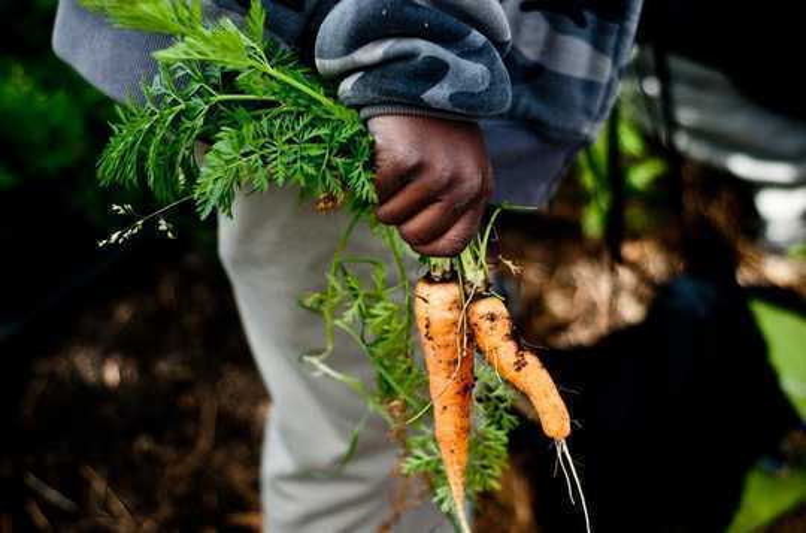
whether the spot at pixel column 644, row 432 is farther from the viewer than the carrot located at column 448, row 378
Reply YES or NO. YES
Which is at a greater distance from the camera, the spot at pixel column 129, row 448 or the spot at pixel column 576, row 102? spot at pixel column 129, row 448
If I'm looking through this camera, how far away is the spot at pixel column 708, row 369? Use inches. 38.3
